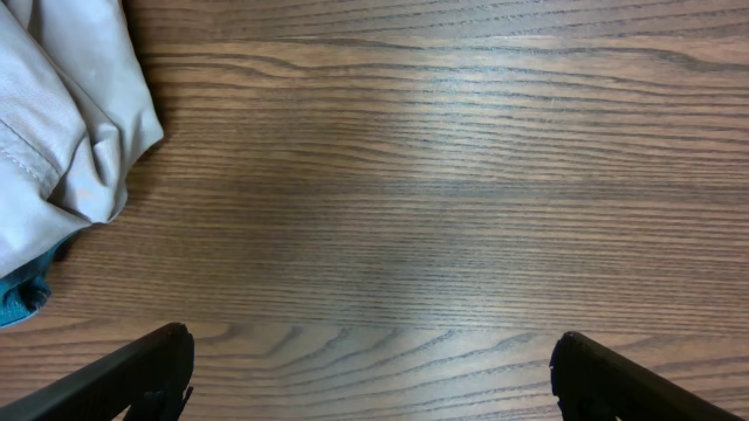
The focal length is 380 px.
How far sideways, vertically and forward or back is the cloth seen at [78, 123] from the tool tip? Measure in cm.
Left by 11.8 centimeters, up by 3.8 centimeters, forward by 7.9 centimeters
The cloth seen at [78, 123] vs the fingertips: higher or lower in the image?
Higher
